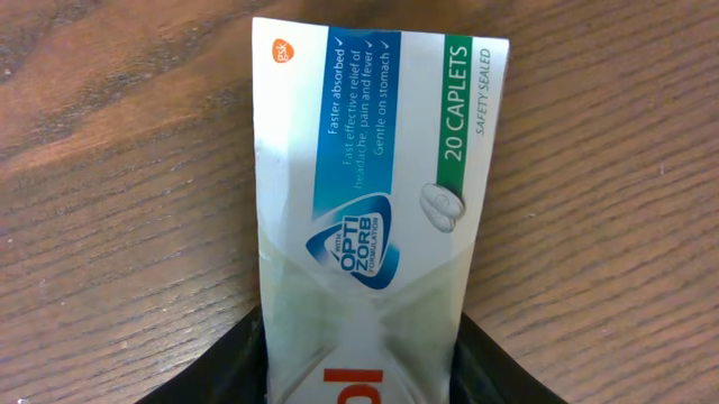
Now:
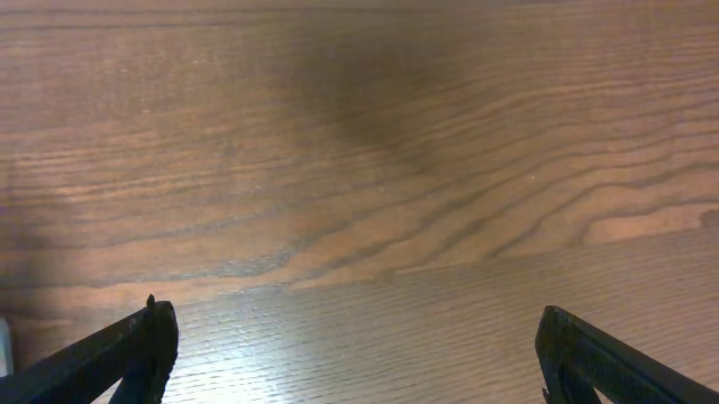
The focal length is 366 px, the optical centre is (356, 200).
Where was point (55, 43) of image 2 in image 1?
out of view
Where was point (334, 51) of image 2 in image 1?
out of view
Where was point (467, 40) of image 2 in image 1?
out of view
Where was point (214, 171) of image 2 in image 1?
out of view
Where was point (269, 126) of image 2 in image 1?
out of view
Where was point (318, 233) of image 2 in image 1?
[45, 29]
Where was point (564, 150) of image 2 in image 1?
out of view
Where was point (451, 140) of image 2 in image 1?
out of view
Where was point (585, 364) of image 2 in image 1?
on the gripper
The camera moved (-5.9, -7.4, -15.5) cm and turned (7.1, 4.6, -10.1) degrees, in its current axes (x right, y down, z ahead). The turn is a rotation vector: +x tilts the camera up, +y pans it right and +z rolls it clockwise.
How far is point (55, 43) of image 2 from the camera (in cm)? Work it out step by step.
Same point in image 1: out of view, so can't triangulate
Estimated depth: about 24.6 cm
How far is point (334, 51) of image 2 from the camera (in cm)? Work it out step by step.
Same point in image 1: out of view, so can't triangulate
Estimated depth: about 26.5 cm
